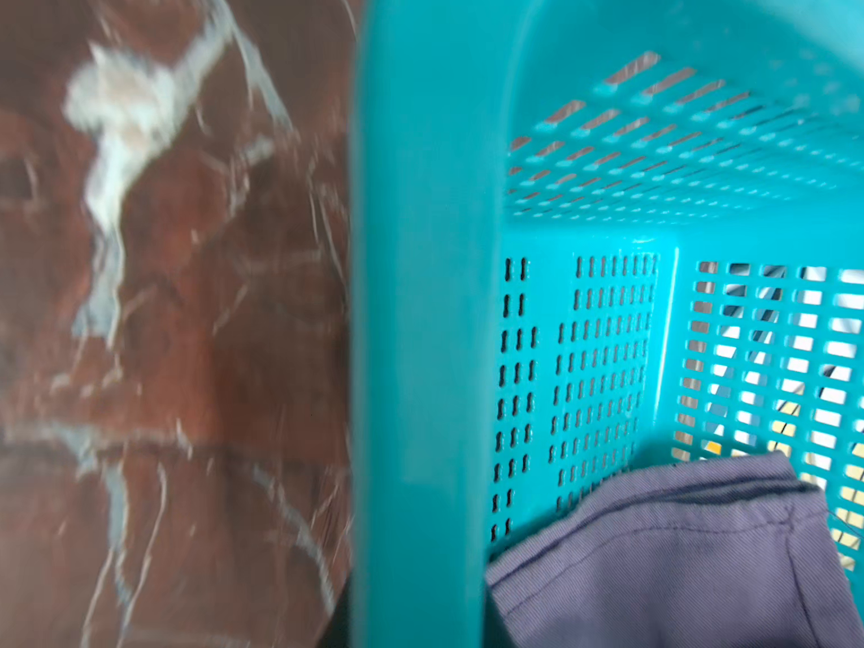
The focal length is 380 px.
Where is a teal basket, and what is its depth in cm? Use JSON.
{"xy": [671, 293], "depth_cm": 22.0}
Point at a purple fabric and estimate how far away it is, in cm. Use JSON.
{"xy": [694, 554], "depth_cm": 17.9}
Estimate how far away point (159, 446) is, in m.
0.109
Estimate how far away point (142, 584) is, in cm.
11.1
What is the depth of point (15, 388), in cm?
9.0
